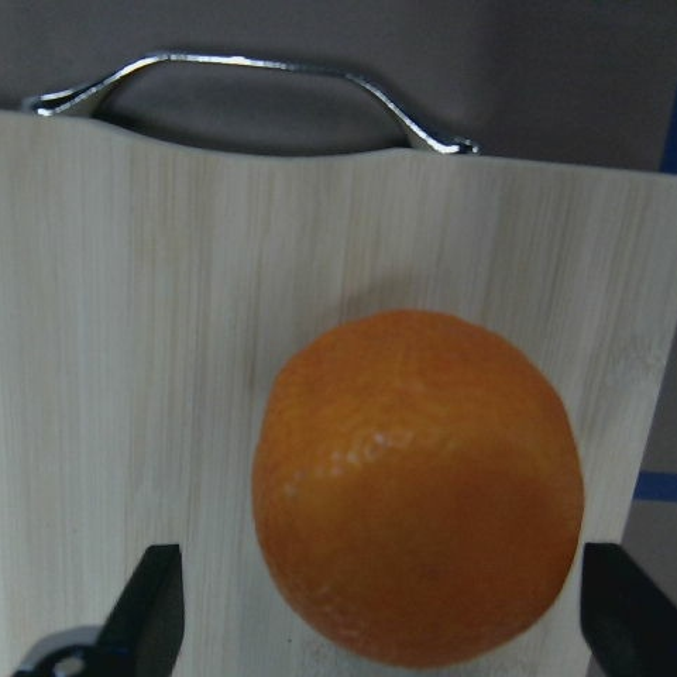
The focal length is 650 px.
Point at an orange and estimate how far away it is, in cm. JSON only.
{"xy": [419, 490], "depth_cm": 12.0}
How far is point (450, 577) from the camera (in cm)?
12.2
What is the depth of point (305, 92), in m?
0.164
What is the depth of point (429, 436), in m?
0.122
